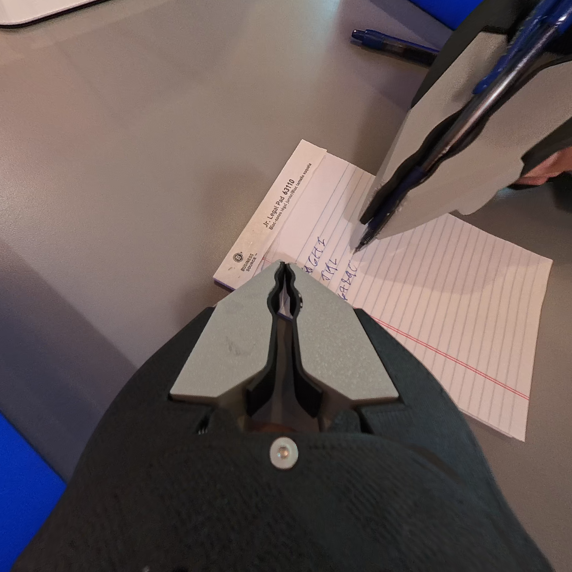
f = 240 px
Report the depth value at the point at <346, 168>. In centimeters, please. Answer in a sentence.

By my estimate, the point at <346, 168> is 18.5 centimeters from the camera.

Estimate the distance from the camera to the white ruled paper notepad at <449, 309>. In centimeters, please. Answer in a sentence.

In camera coordinates, the white ruled paper notepad at <449, 309> has a depth of 16.2 centimeters.

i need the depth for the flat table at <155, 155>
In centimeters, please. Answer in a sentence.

The depth of the flat table at <155, 155> is 17.2 centimeters.

